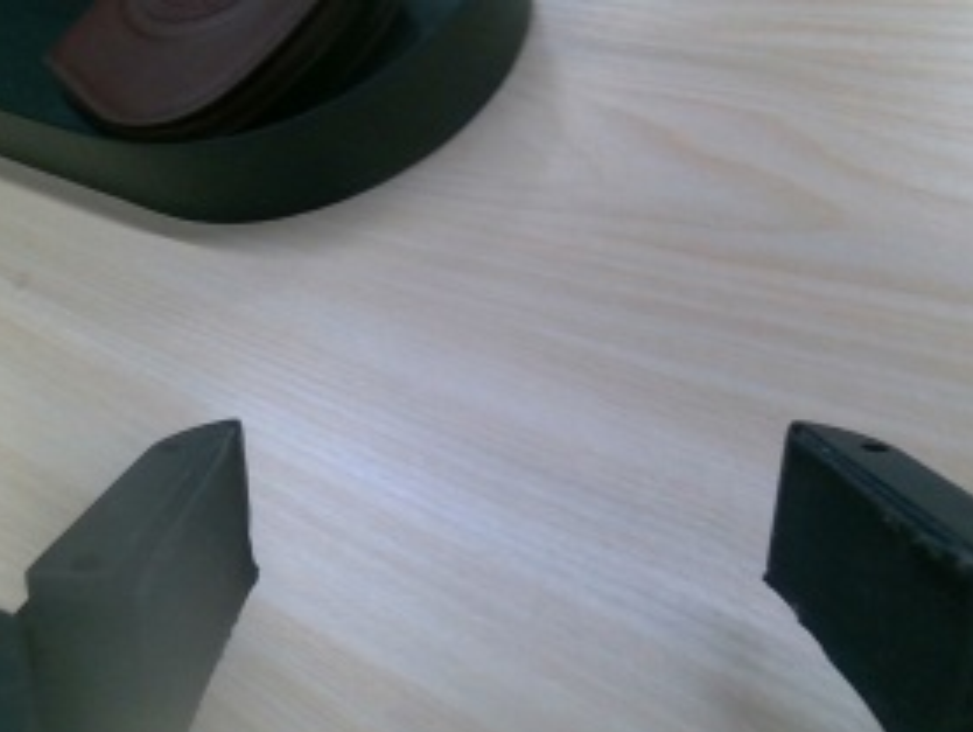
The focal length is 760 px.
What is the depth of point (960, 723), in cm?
6.9
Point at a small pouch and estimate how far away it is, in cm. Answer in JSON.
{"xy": [180, 68], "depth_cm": 20.6}
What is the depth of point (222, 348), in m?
0.195
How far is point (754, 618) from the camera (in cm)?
13.8
